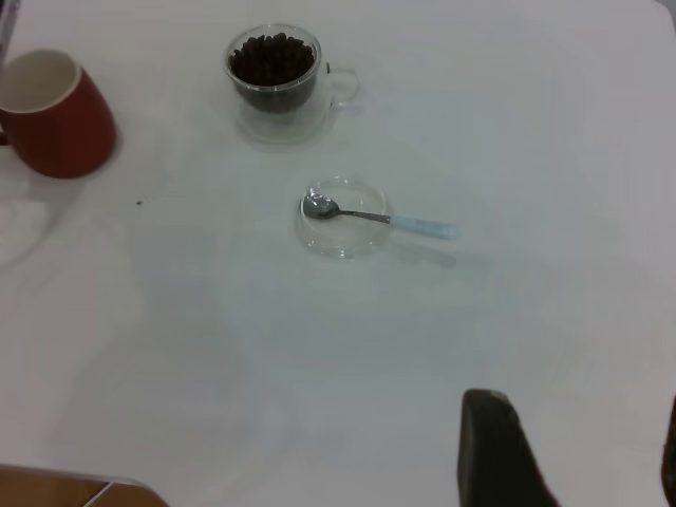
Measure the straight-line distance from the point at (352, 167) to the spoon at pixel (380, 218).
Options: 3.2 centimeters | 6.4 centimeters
6.4 centimeters
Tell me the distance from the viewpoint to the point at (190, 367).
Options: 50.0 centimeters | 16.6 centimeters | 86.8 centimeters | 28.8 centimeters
50.0 centimeters
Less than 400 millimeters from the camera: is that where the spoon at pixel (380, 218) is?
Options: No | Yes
No
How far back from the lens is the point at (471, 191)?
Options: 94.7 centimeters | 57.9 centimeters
57.9 centimeters
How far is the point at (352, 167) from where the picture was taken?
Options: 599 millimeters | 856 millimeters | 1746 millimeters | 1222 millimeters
599 millimeters
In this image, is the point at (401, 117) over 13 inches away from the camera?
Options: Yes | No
Yes
